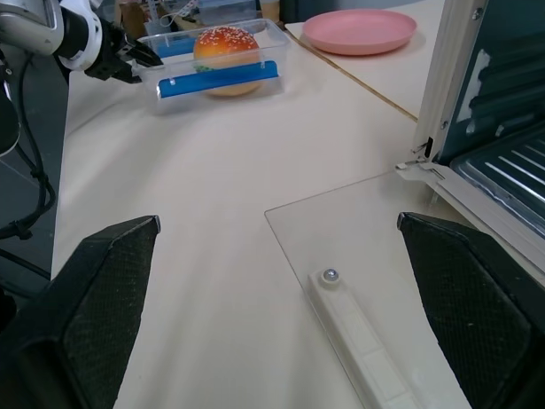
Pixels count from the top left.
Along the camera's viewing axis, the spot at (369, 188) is 31 cm out.
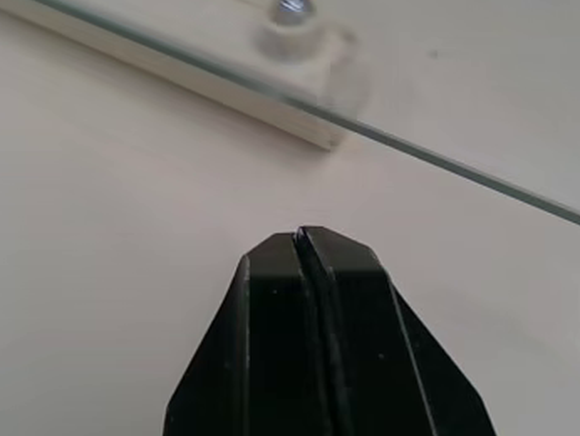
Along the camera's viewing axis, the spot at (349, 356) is 7 cm out.
